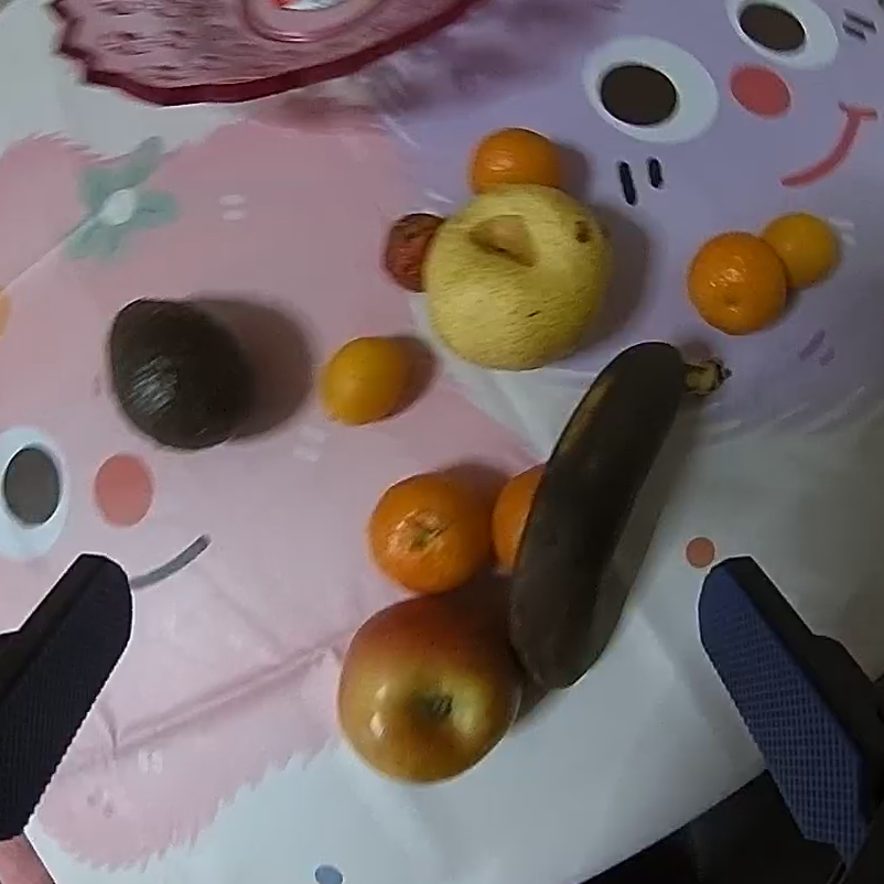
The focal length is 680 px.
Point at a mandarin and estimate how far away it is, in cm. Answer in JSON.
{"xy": [432, 529], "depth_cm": 23.3}
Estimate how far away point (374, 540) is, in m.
0.243
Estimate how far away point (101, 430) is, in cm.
30.3
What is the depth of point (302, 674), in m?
0.262
